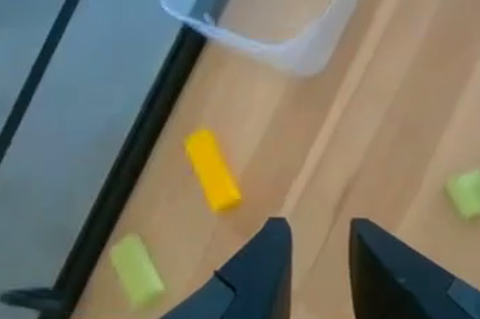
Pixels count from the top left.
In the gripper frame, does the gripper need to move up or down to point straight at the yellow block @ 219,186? Down.
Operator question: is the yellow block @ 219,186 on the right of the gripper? No.
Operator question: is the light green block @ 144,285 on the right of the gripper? No.
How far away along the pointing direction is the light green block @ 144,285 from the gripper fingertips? Around 25.0 cm.
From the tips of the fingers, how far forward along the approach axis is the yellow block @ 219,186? Around 27.2 cm.
